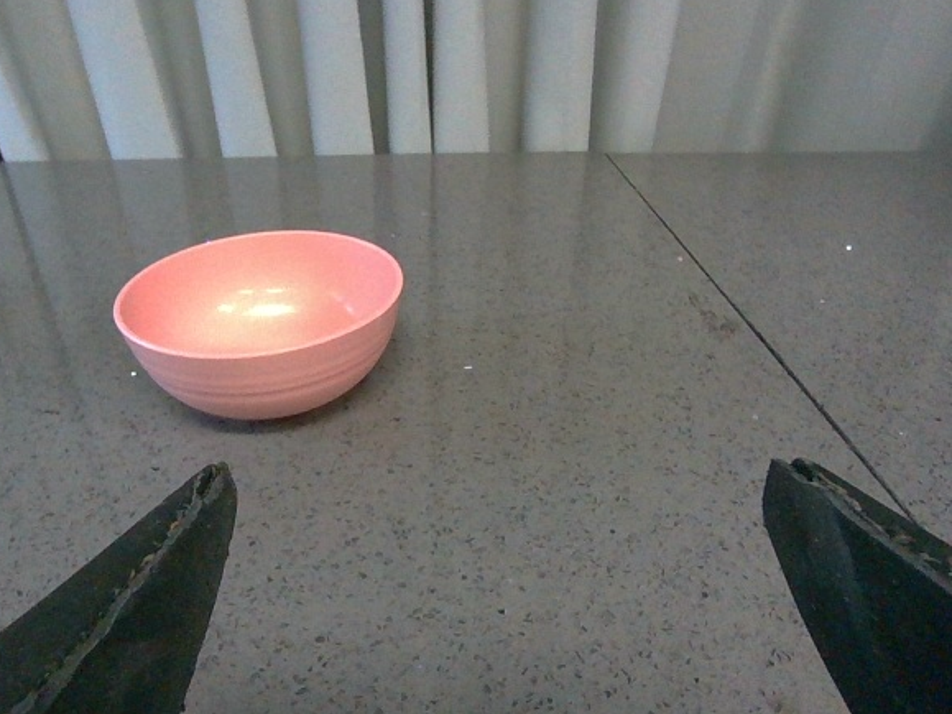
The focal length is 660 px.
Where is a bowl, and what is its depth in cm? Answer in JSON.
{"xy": [258, 324], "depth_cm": 37.7}
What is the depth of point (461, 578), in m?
0.24
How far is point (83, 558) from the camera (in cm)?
24.4
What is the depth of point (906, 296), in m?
0.42
